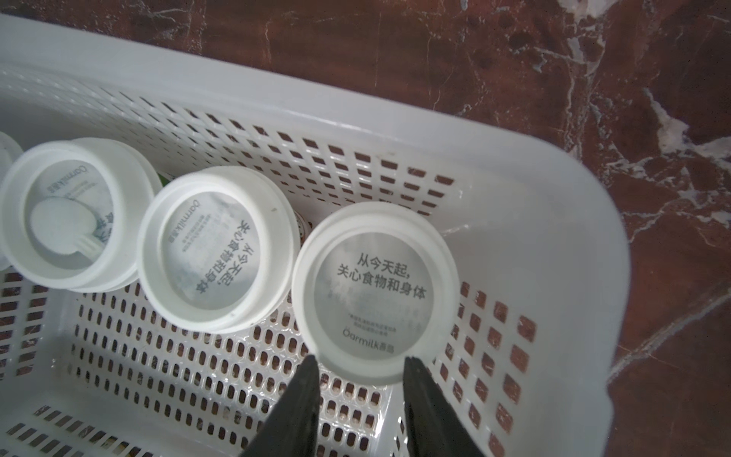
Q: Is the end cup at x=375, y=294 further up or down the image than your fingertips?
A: up
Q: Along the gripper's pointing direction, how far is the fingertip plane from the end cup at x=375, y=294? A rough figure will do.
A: 2 centimetres
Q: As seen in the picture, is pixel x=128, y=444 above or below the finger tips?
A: below
